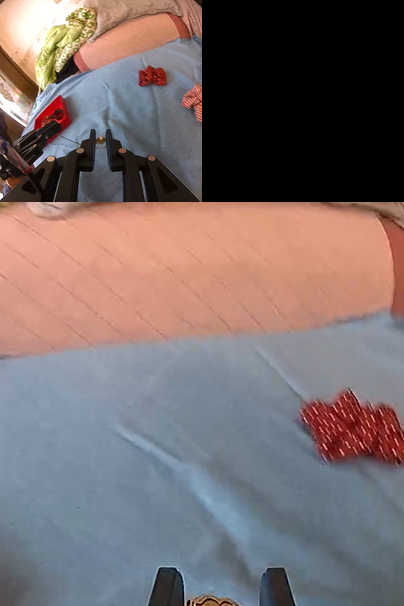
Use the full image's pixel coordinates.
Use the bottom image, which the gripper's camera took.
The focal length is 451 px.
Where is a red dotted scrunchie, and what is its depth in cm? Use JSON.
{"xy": [358, 435], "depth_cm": 35.4}
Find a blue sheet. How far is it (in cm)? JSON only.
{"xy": [95, 475], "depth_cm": 32.2}
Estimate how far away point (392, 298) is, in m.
0.678
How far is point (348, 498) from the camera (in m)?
0.332
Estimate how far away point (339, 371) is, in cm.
50.9
